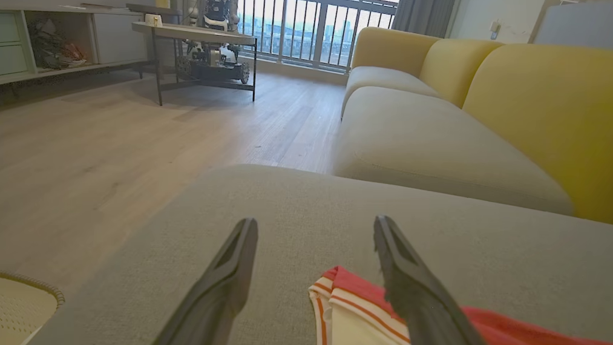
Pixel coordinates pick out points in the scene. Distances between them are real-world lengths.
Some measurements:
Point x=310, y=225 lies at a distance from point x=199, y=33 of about 183 cm.
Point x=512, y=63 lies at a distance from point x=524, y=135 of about 38 cm.
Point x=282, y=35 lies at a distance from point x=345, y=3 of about 79 cm.
